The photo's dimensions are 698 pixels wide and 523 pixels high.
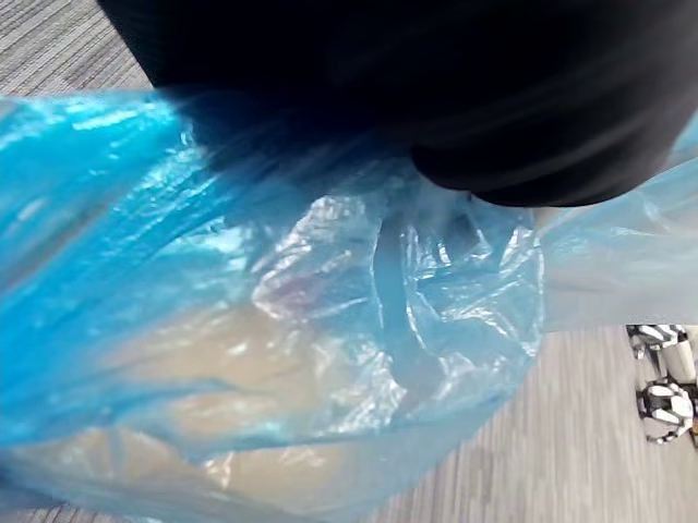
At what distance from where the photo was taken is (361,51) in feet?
0.225

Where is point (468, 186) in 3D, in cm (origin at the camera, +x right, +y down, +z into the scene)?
(2.9, -2.2, 8.5)

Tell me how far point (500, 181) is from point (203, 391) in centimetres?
10.6

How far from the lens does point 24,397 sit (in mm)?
87

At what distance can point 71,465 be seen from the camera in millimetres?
98

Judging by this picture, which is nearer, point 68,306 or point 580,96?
point 580,96

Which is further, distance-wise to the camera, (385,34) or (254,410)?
(254,410)

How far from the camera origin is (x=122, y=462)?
10.2 cm

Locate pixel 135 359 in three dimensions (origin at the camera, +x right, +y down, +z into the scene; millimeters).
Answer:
(-66, 26, 99)

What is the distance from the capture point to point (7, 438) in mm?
88

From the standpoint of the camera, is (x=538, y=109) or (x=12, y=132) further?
(x=12, y=132)

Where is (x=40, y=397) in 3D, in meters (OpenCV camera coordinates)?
(-0.085, 0.034, 0.089)

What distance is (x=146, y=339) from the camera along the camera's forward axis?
0.328ft

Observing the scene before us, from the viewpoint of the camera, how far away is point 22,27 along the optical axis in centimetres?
61.1

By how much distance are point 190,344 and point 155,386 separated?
0.015 m

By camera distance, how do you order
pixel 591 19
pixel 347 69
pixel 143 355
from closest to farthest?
pixel 591 19 < pixel 347 69 < pixel 143 355

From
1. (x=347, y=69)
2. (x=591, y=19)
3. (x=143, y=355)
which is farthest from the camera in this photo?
(x=143, y=355)

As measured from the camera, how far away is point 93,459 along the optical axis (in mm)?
99

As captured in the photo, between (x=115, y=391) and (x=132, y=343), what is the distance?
0.048ft

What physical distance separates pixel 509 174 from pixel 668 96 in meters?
0.032

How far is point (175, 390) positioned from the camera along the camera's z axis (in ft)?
0.338
